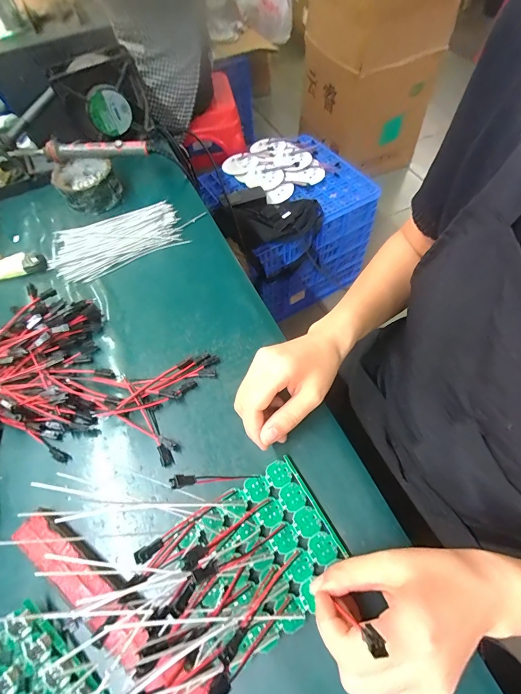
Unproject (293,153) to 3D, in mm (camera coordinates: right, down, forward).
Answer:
(106, -619, 1111)

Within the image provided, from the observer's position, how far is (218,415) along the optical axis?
33.6 cm

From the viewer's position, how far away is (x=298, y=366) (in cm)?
28.4

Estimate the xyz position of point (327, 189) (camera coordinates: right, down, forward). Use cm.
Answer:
(20.1, -47.6, 104.4)

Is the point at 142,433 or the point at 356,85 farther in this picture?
the point at 356,85

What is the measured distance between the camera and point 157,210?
18.94 inches

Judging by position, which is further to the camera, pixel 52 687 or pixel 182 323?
pixel 182 323

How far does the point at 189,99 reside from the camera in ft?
3.54

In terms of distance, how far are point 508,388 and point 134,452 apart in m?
0.31

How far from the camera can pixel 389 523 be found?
0.28 meters

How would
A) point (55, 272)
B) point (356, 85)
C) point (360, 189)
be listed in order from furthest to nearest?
point (356, 85) > point (360, 189) > point (55, 272)

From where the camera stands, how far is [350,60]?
116.8 cm

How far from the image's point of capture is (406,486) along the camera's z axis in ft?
1.25

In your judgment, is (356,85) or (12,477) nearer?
(12,477)

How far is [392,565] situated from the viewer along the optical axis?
22.6 cm

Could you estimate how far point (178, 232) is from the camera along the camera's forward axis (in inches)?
18.53

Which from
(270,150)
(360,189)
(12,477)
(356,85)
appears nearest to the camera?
(12,477)

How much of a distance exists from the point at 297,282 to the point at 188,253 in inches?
27.82

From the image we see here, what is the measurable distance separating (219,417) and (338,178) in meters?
0.98

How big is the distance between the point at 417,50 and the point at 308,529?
1637mm

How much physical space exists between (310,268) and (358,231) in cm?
19.5

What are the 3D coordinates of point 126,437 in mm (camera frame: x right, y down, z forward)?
(-132, 89, 331)

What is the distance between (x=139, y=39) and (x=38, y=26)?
624 millimetres
